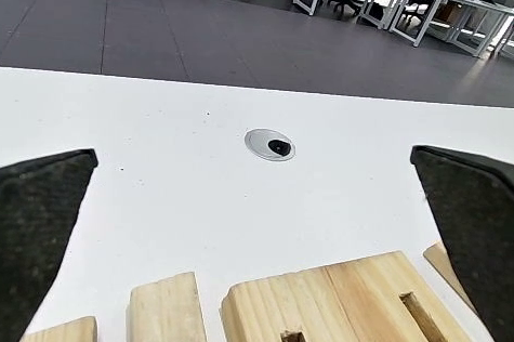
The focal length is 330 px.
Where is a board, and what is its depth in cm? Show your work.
Position in the image: (367, 330)
Opposite edges: (223, 324), (457, 324)
Apparent span = 457 - 223 = 234 px
Actual span ≈ 14.7 cm
Distance = focal length · actual span / apparent span = 330 · 14.7 / 234 = 20.7 cm
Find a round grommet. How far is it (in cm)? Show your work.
Position in the image: (268, 144)
Opposite edges: (246, 137), (294, 153)
Apparent span = √((294 - 246)² + (153 - 137)²) = 51 px
Actual span ≈ 5.9 cm
Distance = focal length · actual span / apparent span = 330 · 5.9 / 51 = 38.2 cm
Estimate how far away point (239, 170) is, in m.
0.327
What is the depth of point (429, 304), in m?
0.216
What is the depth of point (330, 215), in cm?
30.6
